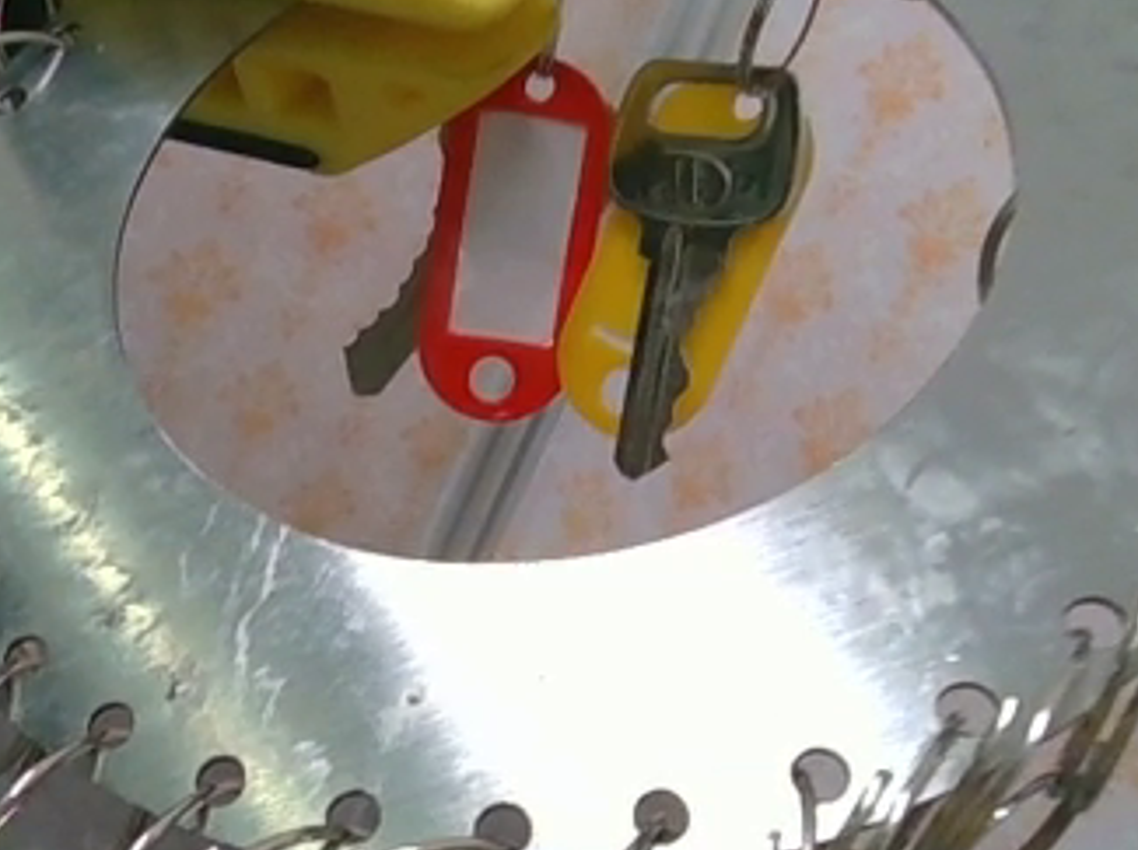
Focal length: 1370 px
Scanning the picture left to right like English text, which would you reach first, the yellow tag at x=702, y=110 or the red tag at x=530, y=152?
The red tag

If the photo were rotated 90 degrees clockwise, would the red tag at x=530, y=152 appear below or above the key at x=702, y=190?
Above

